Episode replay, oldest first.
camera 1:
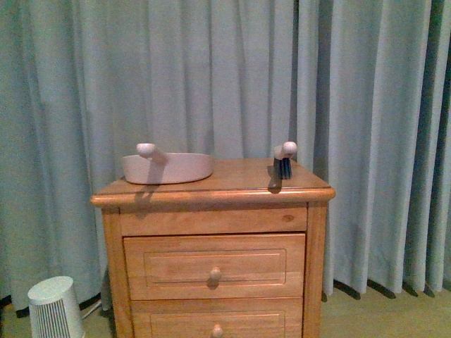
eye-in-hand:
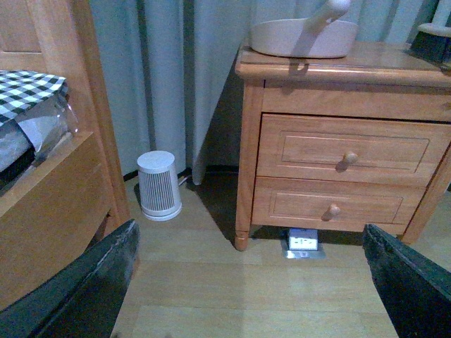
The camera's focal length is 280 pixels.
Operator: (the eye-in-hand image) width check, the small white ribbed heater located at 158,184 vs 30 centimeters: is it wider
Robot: no
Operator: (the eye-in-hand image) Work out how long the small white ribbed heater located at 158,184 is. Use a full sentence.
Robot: Based on the photo, the length of the small white ribbed heater located at 158,184 is estimated at 21.4 centimeters.
